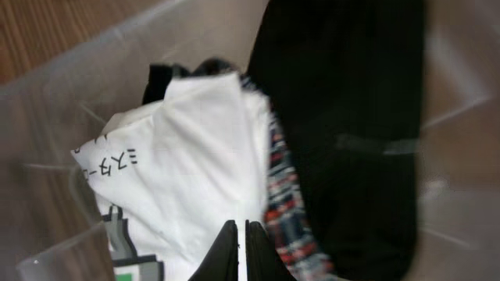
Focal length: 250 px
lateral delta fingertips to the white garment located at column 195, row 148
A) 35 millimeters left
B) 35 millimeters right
A)
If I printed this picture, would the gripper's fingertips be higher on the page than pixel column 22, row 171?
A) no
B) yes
A)
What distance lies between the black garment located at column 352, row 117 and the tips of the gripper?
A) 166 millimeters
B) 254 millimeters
A)
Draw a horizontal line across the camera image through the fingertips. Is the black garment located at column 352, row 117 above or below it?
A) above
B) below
A)
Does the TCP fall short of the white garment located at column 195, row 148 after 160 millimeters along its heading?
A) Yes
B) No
B)
